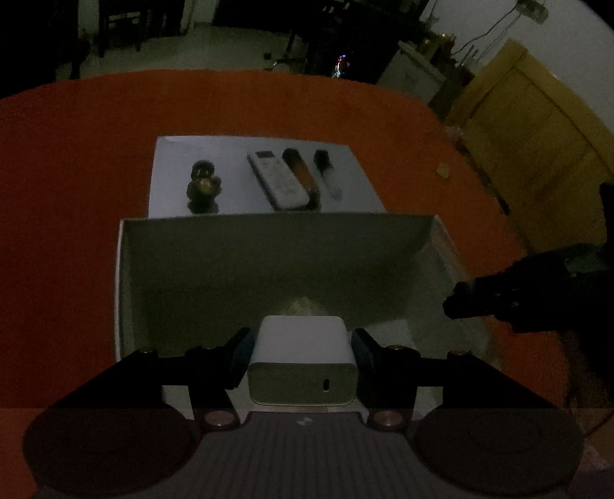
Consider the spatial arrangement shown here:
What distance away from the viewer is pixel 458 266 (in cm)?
30.2

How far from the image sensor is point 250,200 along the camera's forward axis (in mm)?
371

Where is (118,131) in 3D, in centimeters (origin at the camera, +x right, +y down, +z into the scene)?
(-35.2, -24.3, 40.0)

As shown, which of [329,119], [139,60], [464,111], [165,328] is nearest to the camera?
[165,328]

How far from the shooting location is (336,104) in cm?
66.3

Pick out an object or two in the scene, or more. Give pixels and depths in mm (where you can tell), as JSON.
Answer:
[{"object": "small tan scrap", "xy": [443, 171], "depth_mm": 666}, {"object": "yellow cabinet", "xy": [537, 126]}, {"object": "white charger block", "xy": [301, 361]}, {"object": "small dark figurine", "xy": [203, 184], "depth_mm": 314}, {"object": "small vial", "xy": [326, 173], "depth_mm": 444}, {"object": "white remote", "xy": [276, 178], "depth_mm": 381}]

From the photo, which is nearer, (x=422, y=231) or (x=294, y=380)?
(x=294, y=380)

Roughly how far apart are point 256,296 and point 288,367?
8.96 inches

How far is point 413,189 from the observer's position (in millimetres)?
573

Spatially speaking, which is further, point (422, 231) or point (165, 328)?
point (422, 231)

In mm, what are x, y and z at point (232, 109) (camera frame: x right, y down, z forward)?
(-160, -324, 523)

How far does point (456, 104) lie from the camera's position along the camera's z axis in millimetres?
867

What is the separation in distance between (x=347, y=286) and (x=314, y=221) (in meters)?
0.143

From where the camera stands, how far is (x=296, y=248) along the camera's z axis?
0.976ft

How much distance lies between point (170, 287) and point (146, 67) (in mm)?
1952

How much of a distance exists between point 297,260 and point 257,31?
297.3cm

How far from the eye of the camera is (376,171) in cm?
55.5

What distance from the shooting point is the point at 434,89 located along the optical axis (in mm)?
903
